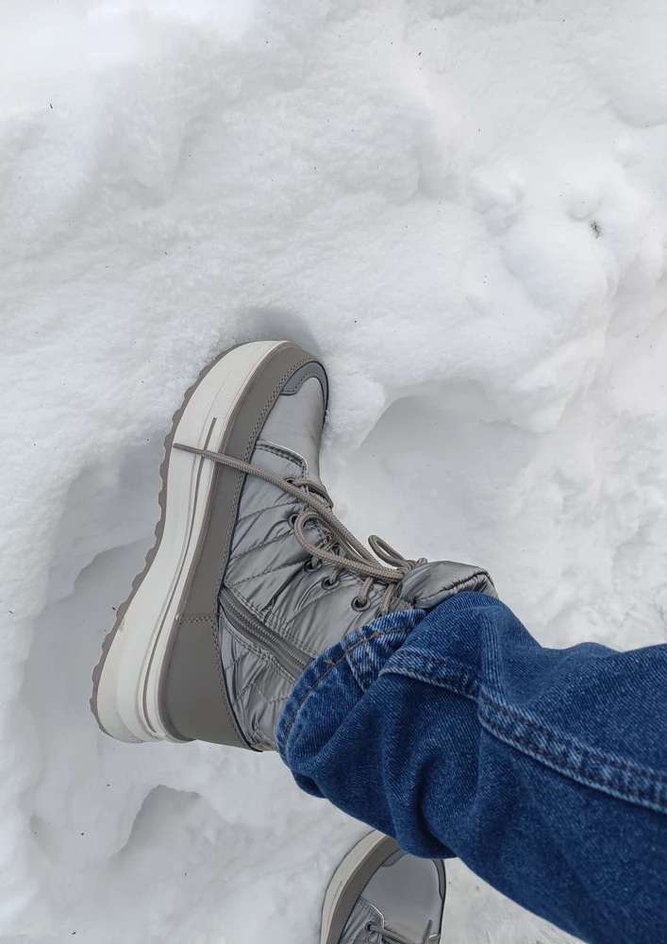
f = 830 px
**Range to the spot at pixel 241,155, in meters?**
The camera is 0.541 m from the spot at pixel 241,155.

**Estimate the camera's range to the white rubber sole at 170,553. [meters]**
Roughly 0.579 m from the viewpoint.

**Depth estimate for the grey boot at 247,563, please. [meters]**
0.566 m from the camera.

